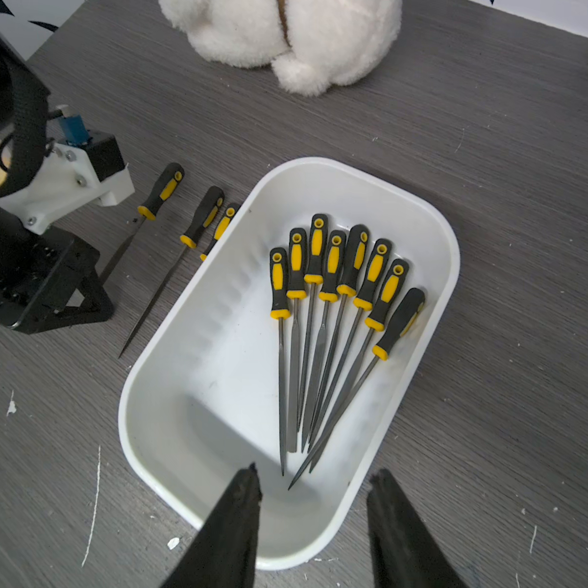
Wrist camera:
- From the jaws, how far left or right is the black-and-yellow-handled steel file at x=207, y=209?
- left 0.110 metres
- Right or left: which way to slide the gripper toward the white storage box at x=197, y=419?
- left
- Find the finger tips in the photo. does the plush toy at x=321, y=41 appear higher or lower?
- higher
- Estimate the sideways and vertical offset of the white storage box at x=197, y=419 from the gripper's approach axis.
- left 0.100 metres and down 0.115 metres
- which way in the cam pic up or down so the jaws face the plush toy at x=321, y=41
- up
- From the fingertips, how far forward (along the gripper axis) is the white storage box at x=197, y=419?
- 0.135 metres
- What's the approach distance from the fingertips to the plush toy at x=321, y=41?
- 0.303 metres
